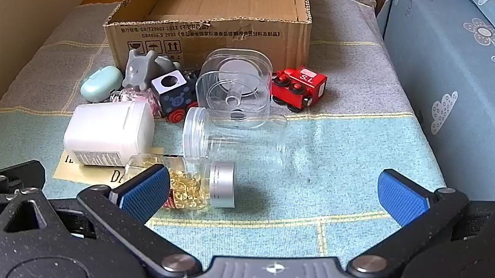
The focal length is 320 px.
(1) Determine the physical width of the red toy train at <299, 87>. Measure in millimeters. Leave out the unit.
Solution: 58
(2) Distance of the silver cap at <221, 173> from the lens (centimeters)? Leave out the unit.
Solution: 24.8
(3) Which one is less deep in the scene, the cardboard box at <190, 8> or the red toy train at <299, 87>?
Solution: red toy train
